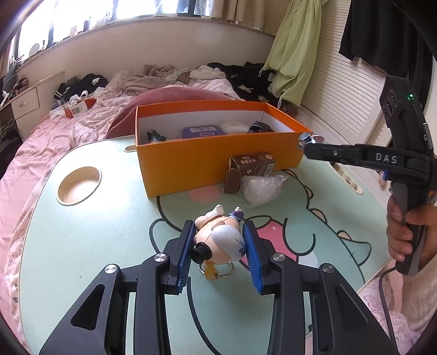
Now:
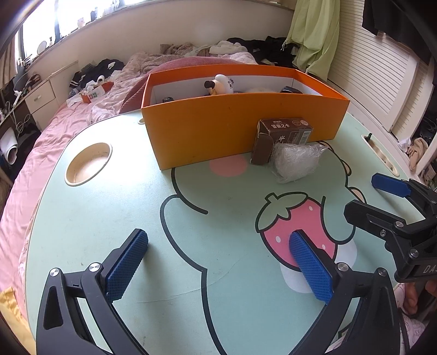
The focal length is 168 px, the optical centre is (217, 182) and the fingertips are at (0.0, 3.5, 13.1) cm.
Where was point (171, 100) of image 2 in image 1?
[156, 134]
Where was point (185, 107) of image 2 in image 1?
[170, 148]
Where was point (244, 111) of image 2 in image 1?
[218, 151]
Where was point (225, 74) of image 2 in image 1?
[203, 110]
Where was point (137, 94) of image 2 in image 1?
[122, 122]
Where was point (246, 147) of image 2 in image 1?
[219, 178]
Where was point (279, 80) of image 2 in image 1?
[250, 114]
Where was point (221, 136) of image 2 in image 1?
[199, 170]
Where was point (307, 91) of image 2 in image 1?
[276, 125]
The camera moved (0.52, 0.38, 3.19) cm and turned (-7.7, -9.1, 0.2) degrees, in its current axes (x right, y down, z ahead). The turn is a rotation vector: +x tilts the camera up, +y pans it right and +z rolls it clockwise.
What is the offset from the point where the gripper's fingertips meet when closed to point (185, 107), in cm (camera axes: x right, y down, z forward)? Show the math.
In image 1: (170, 148)
Lens distortion: too large to triangulate
Estimated depth ≈ 11.1 cm
Right of the camera ≈ -2.3 cm
Down from the camera ≈ -5.4 cm
Offset = (right, down, depth) - fingertips = (-2.3, -5.4, 11.1) - (0.0, 3.5, 13.1) = (-2.3, -8.9, -2.0) cm
Between the fingers? no
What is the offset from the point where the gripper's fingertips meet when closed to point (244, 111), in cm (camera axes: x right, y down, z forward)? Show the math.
In image 1: (218, 151)
Lens distortion: too large to triangulate
Estimated depth ≈ 12.7 cm
Right of the camera ≈ 2.3 cm
Down from the camera ≈ -5.8 cm
Offset = (right, down, depth) - fingertips = (2.3, -5.8, 12.7) - (0.0, 3.5, 13.1) = (2.3, -9.3, -0.4) cm
Between the fingers? no
